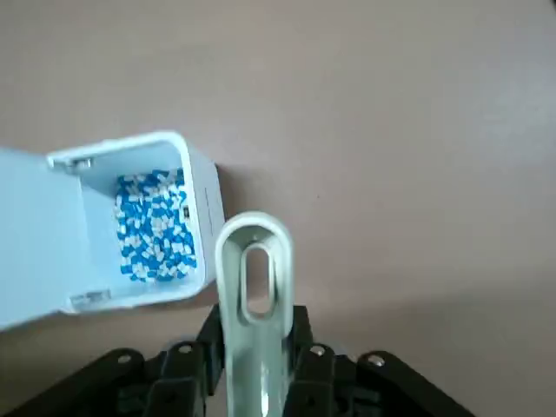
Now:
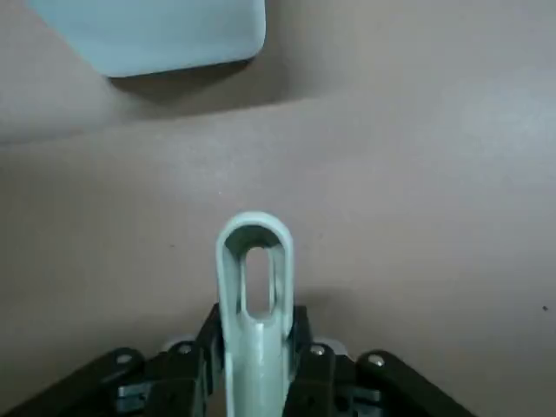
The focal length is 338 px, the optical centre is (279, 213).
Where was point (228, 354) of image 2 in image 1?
moved
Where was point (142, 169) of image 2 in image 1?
[157, 345]
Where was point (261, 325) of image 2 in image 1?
moved
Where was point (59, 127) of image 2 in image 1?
[103, 315]
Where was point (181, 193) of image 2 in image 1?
hidden
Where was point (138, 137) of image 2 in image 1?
[153, 323]
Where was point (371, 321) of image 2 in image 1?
out of view
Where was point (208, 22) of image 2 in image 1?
hidden
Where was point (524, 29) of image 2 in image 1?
[412, 245]
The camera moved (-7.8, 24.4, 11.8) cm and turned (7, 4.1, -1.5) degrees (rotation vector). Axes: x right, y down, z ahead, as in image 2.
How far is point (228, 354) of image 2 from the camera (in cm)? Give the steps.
In image 1: it moved, so can't triangulate
Estimated depth ≈ 13.5 cm
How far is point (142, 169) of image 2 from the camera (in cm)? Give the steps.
In image 1: (157, 345)
Lens distortion: small
Without the rotation = (157, 345) rotated by (-7, -4.1, 1.5) degrees = (116, 396)
Disparity in y = 396 - 169 = 227 px
Pixels from centre = 396 - 213 = 183 px
Depth = (focal length × move down - pixels from centre × move ahead) / disparity = (338 × 24.4 - 183 × 11.8) / 227 = (8247.2 - 2159.4) / 227 = 6087.8 / 227 = 26.8 cm
